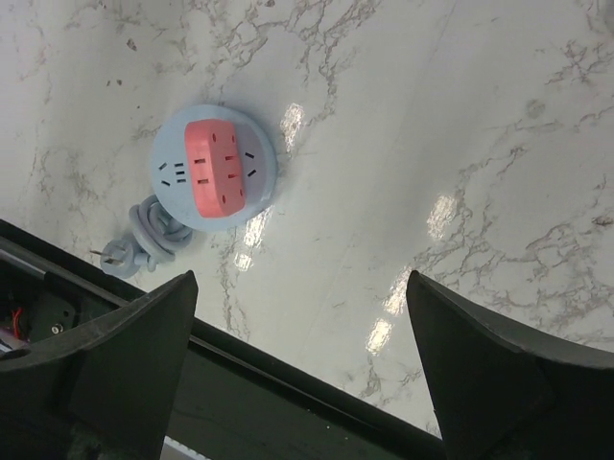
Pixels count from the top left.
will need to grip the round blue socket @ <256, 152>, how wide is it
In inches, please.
4.1 inches.
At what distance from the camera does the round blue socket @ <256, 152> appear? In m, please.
0.286 meters.
